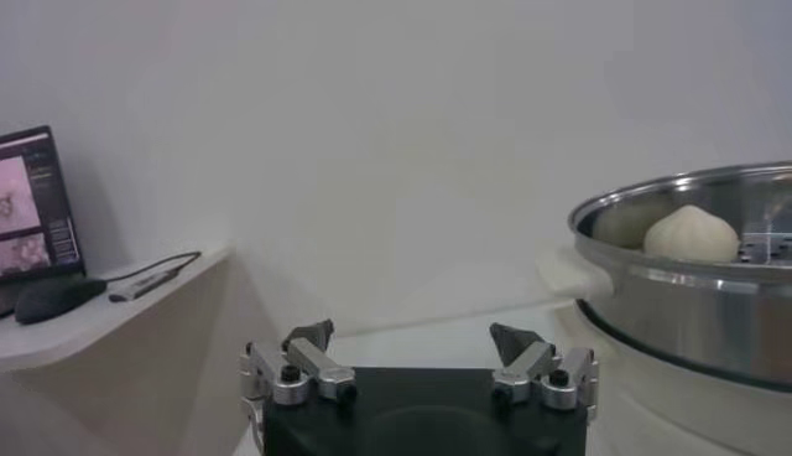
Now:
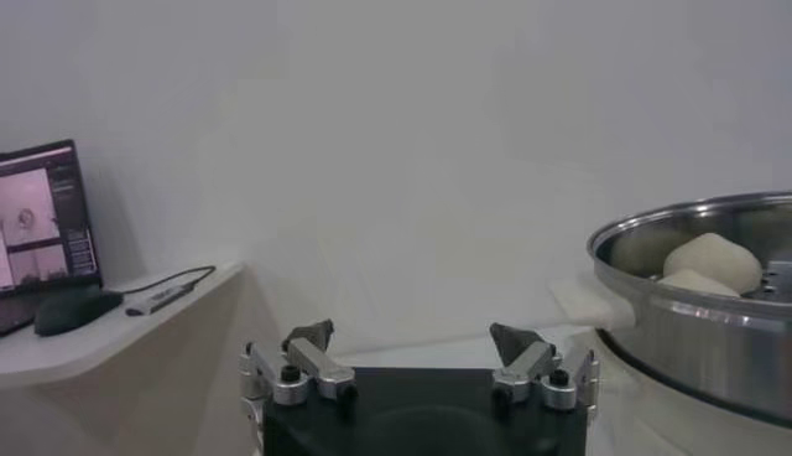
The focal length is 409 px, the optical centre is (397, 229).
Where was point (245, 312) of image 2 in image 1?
[233, 298]
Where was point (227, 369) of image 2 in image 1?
[216, 355]
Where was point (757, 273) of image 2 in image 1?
[734, 243]
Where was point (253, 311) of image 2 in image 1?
[240, 297]
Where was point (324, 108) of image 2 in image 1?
[307, 89]
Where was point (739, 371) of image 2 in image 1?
[712, 334]
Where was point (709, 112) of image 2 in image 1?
[691, 87]
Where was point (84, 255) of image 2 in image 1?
[66, 244]
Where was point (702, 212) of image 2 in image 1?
[681, 186]
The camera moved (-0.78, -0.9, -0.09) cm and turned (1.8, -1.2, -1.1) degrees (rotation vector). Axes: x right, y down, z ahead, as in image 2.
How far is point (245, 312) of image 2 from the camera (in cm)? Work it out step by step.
In image 1: (233, 298)
Lens distortion: small
Without the rotation = (233, 298) rotated by (-1.8, 1.2, 1.1) degrees = (241, 308)
Disparity in x = 241 - 245 = -4 px, too small to triangulate
Depth by eye ≈ 75.3 cm
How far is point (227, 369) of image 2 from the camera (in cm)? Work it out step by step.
In image 1: (216, 355)
Lens distortion: small
Without the rotation = (216, 355) rotated by (-1.8, 1.2, 1.1) degrees = (222, 365)
Disparity in x = 222 - 227 = -5 px, too small to triangulate
Depth by eye ≈ 78.4 cm
